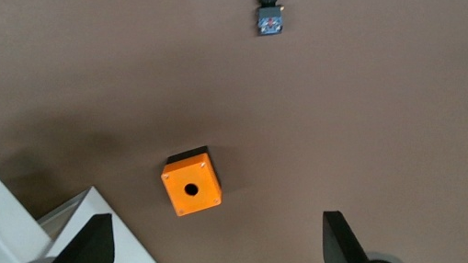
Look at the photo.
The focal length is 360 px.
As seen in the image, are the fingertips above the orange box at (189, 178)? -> no
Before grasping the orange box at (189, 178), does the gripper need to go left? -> yes
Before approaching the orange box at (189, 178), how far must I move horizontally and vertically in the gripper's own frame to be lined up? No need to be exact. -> 0.07 m left, 0.12 m down
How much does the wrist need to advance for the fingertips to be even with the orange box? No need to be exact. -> 0.37 m
